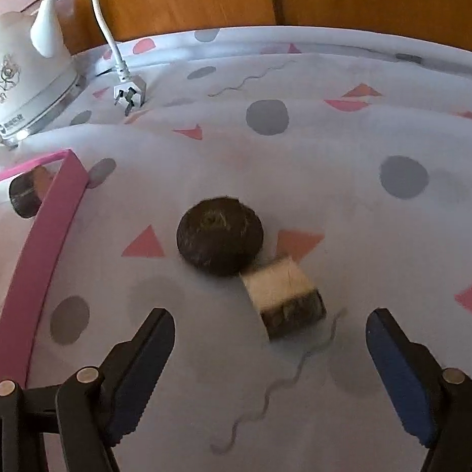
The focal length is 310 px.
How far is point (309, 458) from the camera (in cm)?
9.8
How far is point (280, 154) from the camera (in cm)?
19.7
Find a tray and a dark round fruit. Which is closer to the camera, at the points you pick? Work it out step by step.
Tray: pixel (12, 253), depth ≈ 17.6 cm
Dark round fruit: pixel (221, 235), depth ≈ 14.4 cm
Comparison: 14.4 < 17.6
Answer: dark round fruit
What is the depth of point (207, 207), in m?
0.15
